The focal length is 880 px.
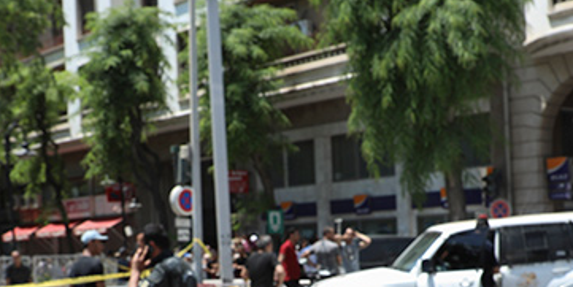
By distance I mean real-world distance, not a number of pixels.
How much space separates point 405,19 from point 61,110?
22174 millimetres

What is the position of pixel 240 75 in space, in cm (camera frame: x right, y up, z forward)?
(-136, 207, 2750)

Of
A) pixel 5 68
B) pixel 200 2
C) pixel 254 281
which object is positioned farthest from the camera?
pixel 5 68

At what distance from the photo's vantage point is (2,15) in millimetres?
32781

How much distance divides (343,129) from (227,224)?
44.8 feet

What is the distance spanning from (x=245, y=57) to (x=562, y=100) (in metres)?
9.87

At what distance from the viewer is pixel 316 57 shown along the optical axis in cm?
2889

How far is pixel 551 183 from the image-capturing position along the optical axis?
22570 mm

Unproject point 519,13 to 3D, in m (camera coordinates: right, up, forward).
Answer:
(5.60, 3.14, 20.85)

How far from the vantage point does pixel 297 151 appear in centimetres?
2958

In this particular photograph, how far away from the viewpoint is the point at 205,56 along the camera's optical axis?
1087 inches

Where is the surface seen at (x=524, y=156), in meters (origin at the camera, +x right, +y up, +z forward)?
(6.37, -0.32, 23.02)

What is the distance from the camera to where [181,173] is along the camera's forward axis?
51.5 feet

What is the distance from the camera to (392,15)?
2111 centimetres

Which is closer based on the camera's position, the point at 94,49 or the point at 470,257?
the point at 470,257

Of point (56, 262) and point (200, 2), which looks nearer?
point (56, 262)

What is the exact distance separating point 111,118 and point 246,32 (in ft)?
20.0

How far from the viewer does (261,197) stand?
29.7 meters

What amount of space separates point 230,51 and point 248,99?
1.54 metres

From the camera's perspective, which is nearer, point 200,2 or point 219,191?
point 219,191

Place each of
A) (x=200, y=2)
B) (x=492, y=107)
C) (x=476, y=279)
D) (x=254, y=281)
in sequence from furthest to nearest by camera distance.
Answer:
1. (x=200, y=2)
2. (x=492, y=107)
3. (x=254, y=281)
4. (x=476, y=279)

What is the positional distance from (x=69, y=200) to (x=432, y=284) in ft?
112

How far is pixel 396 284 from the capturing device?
11.4 meters
